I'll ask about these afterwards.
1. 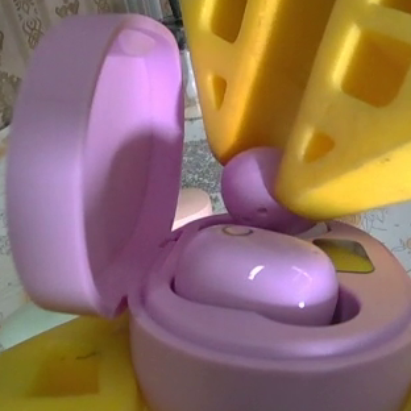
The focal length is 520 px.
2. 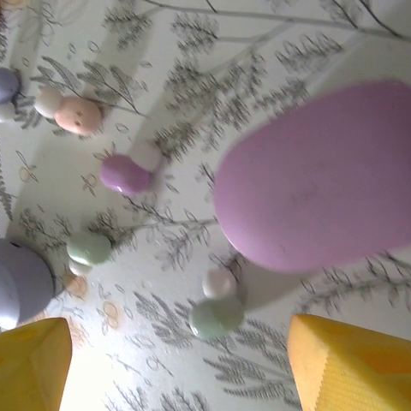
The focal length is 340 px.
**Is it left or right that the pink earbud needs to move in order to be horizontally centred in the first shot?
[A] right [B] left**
[B]

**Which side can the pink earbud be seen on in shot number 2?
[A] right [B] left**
[B]

